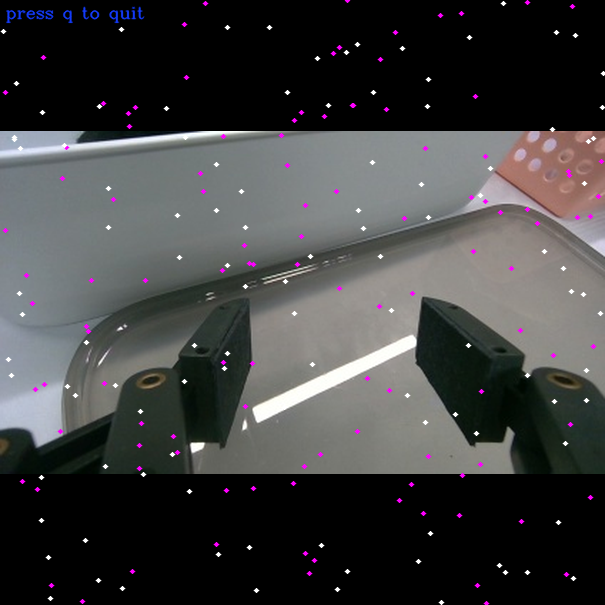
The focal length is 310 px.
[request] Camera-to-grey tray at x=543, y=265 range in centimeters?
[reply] 20.3 cm
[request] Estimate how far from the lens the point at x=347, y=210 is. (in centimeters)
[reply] 15.4 cm
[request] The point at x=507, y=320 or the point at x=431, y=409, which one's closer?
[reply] the point at x=431, y=409
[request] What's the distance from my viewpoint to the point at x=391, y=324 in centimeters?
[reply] 15.6 cm
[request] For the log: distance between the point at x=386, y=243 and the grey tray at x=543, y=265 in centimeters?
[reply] 10.9 cm
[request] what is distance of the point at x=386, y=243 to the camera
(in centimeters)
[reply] 19.1 cm
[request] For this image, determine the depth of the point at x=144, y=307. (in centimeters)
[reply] 13.6 cm
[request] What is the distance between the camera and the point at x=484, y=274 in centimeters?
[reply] 18.9 cm
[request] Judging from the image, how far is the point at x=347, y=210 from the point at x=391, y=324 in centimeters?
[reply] 6.1 cm
